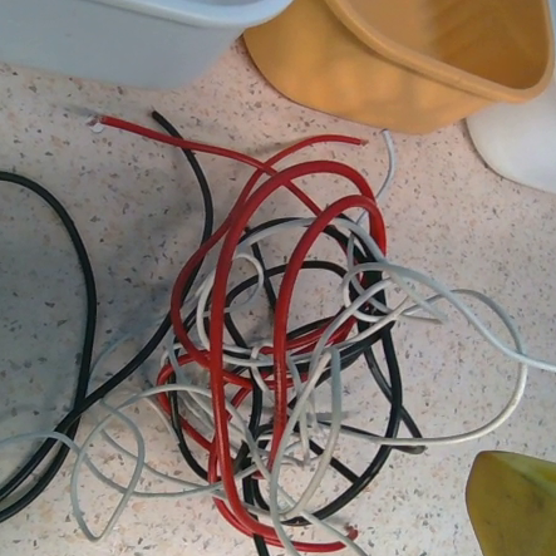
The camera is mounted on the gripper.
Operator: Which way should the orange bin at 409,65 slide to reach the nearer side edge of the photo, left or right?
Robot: right
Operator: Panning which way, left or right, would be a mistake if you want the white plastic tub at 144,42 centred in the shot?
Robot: right
